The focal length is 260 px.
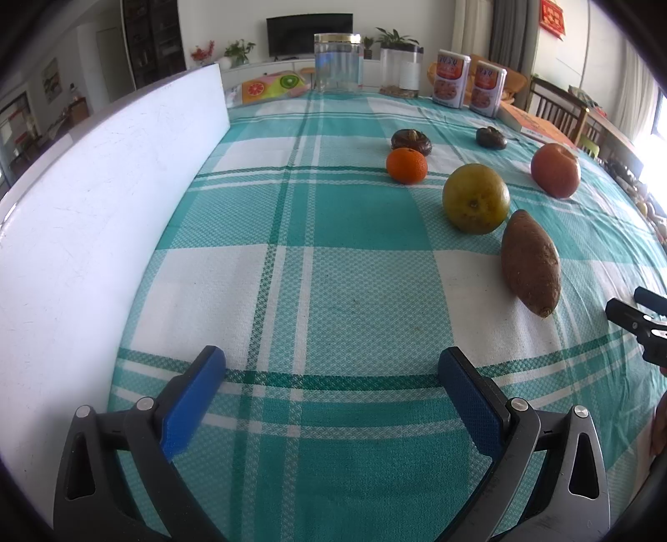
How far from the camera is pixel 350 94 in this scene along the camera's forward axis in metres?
0.381

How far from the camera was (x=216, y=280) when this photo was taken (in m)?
0.138

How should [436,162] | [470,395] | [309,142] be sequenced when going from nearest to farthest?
[470,395] < [436,162] < [309,142]

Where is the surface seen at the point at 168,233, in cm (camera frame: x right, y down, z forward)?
(-12.2, -3.2, 16.5)

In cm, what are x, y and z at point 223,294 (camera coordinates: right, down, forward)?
(-5.9, 1.0, 13.3)

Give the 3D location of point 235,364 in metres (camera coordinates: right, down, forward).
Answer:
(-0.044, 0.041, 0.110)

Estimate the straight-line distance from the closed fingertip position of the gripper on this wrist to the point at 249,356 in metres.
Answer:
0.042

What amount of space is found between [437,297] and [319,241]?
7.7 centimetres

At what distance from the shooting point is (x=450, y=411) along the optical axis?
0.309ft

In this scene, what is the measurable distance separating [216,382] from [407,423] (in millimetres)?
83

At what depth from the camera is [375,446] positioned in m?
0.088

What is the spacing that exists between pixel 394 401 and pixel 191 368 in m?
0.085

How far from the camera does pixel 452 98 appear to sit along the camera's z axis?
363 mm

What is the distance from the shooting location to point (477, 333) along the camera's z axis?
0.382ft

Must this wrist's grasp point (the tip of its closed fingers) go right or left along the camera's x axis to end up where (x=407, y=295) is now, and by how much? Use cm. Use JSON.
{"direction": "right", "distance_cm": 4.1}

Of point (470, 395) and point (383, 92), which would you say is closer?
point (470, 395)

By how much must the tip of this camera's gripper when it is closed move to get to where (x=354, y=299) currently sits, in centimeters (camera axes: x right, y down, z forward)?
(1.2, -2.3, 0.1)

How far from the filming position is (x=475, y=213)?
14.0cm

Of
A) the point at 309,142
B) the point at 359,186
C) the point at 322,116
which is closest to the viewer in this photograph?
the point at 359,186

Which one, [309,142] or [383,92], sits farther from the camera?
[383,92]

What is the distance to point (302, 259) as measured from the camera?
14.7 centimetres

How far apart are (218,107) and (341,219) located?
233 millimetres

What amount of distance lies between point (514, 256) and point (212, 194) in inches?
8.77

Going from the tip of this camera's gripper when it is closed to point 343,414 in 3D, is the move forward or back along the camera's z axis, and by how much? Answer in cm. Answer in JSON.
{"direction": "back", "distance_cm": 3.3}

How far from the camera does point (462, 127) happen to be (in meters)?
0.309

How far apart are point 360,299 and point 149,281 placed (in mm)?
133

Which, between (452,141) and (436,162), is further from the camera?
(452,141)
